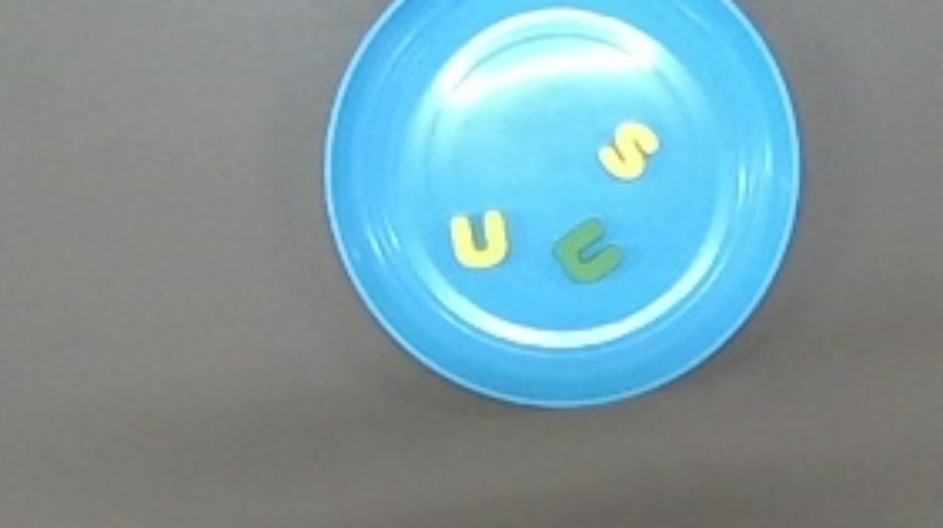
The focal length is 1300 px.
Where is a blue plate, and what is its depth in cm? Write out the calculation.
Location: (436, 98)
Edge pixels: (362, 297), (763, 42)
Apparent span = √((763 - 362)² + (297 - 42)²) = 475 px
Real span ≈ 19.7 cm
Distance = focal length · real span / apparent span = 1300 · 19.7 / 475 = 53.9 cm
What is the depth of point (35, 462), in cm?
58.8
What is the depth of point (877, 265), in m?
0.568
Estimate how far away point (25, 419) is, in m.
0.585
